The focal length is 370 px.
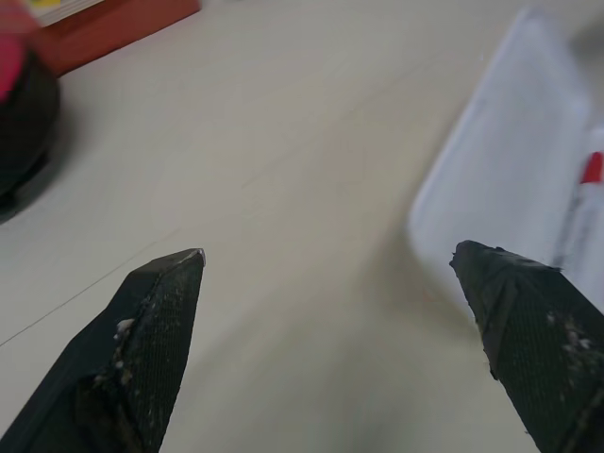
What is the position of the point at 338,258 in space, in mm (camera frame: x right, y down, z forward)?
(22, 18, 225)

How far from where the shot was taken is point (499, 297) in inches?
3.13

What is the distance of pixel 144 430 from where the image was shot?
64 mm

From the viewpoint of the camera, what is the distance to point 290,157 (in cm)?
28.9

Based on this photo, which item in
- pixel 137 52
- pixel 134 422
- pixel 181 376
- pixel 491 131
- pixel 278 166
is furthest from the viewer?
pixel 137 52

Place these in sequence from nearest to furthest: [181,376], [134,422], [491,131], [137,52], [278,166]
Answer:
[134,422] → [181,376] → [491,131] → [278,166] → [137,52]

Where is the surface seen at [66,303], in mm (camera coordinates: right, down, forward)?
(-155, 50, 242)

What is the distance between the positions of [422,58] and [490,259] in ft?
0.995

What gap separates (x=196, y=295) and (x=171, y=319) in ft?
0.067

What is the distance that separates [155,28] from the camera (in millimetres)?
440

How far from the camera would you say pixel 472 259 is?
9.3 cm

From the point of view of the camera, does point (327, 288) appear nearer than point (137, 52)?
Yes

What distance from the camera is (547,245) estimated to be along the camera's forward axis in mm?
201

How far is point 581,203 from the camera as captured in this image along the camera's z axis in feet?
0.701

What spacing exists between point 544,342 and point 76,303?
0.855 feet

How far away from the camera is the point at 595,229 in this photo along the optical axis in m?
0.211

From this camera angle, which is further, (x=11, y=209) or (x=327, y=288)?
(x=11, y=209)

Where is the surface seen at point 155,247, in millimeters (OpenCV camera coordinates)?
(-102, 14, 258)

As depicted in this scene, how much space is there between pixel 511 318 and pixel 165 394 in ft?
0.233

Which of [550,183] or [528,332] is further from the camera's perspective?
[550,183]

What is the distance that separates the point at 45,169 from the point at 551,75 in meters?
0.401

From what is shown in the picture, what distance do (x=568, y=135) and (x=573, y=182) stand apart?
0.039m

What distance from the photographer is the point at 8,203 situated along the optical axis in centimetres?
30.7
